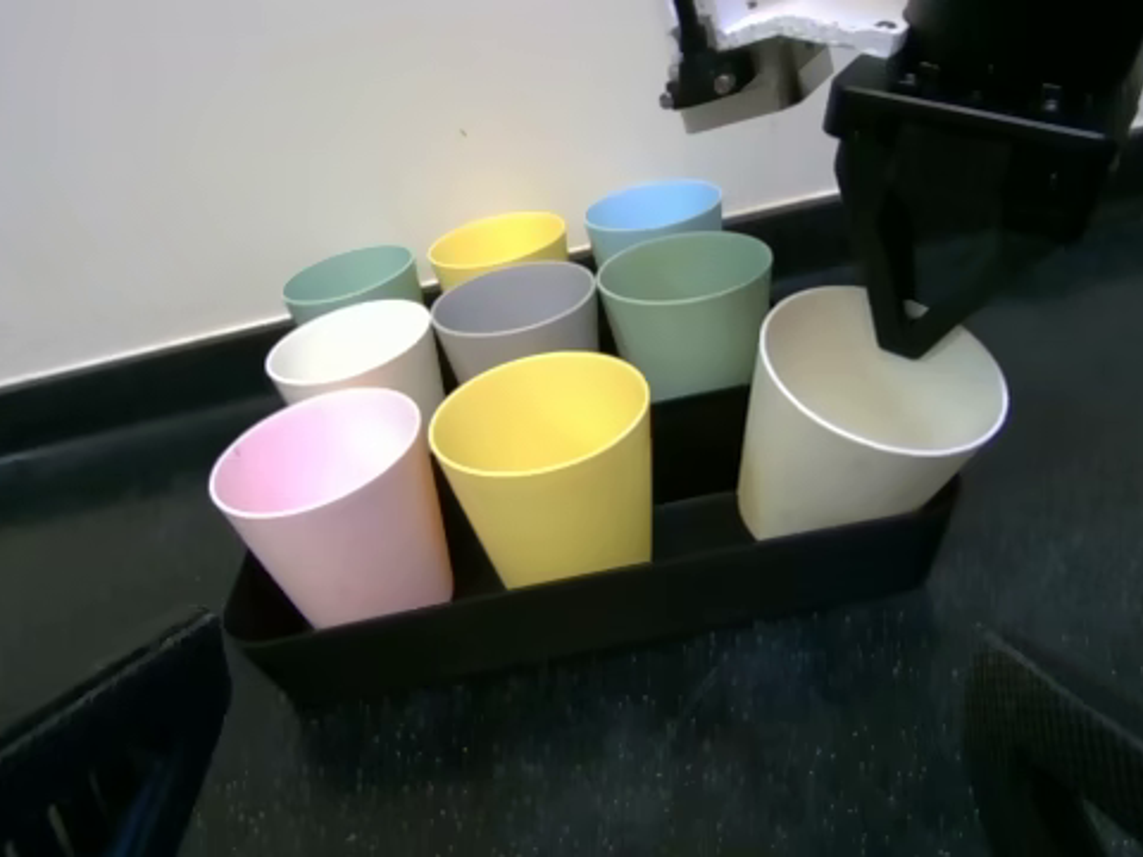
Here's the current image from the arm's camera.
If a robot that mixes up left and right were told to grab the one on the right in this view, which of the pink cup seen at column 334, row 515 or the cream cup seen at column 832, row 441 would it grab? The pink cup.
If a flashlight at the pink cup seen at column 334, row 515 were aimed straight at the cream cup seen at column 832, row 441, which way across the photo would its beam point, right or left? Right.
